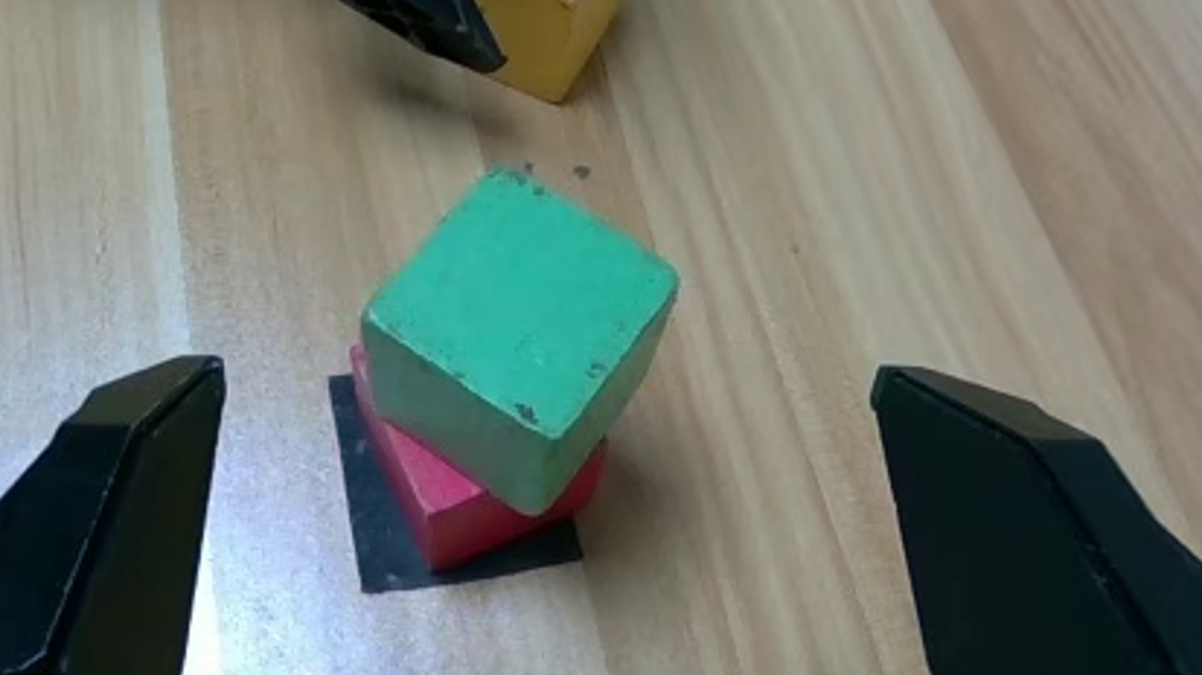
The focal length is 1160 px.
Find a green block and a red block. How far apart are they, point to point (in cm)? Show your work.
Green block: at (510, 344), depth ≈ 19.0 cm
Red block: at (458, 522), depth ≈ 22.7 cm
Offset in the image plane ≈ 3.6 cm
Depth offset = 22.7 - 19.0 = 3.7 cm
Total distance = √(offset in the image plane² + depth offset²) = √(3.6² + 3.7²) = 5.2 cm
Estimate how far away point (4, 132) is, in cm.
30.6
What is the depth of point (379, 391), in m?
0.215
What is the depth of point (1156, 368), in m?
0.276
